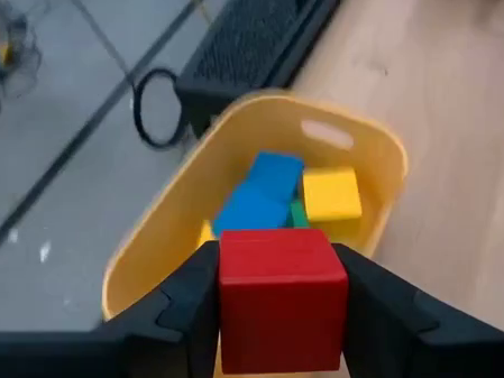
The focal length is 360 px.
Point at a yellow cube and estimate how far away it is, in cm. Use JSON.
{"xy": [332, 201], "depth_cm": 19.7}
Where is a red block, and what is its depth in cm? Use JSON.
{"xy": [282, 274], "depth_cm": 8.4}
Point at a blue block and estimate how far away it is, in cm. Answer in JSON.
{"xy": [277, 168], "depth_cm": 21.1}
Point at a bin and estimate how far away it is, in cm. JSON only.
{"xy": [272, 122], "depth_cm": 21.8}
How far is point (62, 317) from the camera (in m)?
1.103
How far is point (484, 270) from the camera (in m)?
0.195
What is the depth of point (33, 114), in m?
1.611
